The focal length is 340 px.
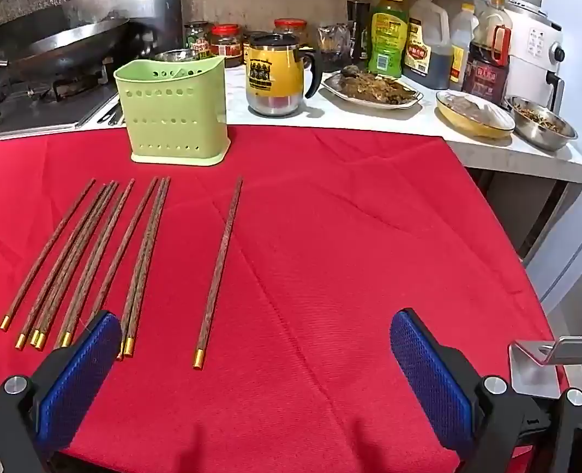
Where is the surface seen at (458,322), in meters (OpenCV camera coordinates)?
(0.158, 0.081, 0.281)

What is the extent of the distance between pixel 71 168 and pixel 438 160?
567 mm

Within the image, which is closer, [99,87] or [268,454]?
[268,454]

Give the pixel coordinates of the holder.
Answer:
[172,112]

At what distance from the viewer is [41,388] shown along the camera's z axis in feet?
0.20

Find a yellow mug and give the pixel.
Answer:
(276, 79)

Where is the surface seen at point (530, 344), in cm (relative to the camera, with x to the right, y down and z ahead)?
(23.6, 10.7, 25.5)

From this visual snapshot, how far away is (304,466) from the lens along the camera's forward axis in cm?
19.2

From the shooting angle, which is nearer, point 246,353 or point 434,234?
point 246,353

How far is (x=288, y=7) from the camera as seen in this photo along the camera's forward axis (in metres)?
0.73

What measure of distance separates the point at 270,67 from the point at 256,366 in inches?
17.60

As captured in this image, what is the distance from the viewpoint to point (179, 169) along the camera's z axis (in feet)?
1.41

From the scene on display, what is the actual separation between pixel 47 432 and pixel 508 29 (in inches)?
35.40

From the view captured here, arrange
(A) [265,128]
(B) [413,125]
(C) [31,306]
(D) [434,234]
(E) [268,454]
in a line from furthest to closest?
1. (B) [413,125]
2. (A) [265,128]
3. (D) [434,234]
4. (C) [31,306]
5. (E) [268,454]

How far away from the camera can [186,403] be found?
21.9 cm

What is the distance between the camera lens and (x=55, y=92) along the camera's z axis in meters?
0.60

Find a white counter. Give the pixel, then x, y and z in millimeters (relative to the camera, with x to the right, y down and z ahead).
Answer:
(360,115), at (133, -223, 590)

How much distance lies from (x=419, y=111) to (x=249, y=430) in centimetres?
66.0

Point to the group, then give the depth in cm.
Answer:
(99,257), 30.6 cm

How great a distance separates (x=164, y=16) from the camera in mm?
725

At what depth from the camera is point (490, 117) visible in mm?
571

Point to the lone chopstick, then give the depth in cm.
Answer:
[220, 270], 30.9 cm

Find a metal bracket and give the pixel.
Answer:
(547,357)
